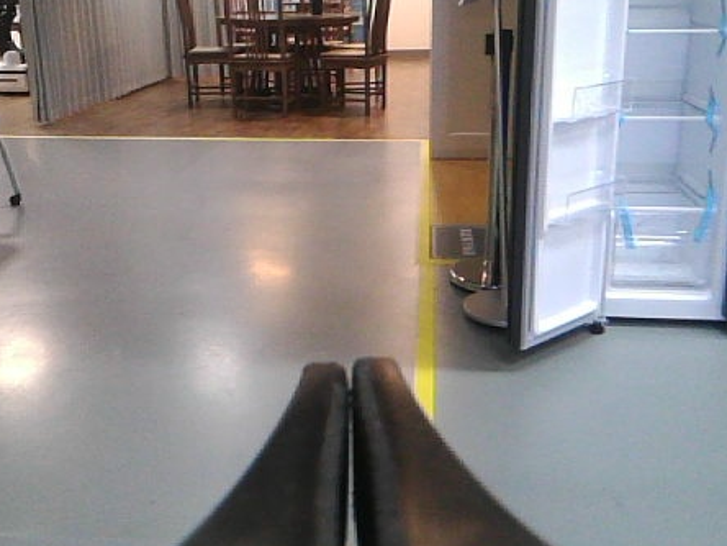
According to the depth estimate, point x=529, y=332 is 2.17 metres from the camera.
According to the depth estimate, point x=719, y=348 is 2.29 metres from the camera.
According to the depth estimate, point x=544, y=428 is 1.91 metres from the camera.
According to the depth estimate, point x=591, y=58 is 2.06 metres from the camera.
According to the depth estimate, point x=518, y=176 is 2.06 metres from the camera.
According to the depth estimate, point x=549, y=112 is 1.96 metres from the camera.
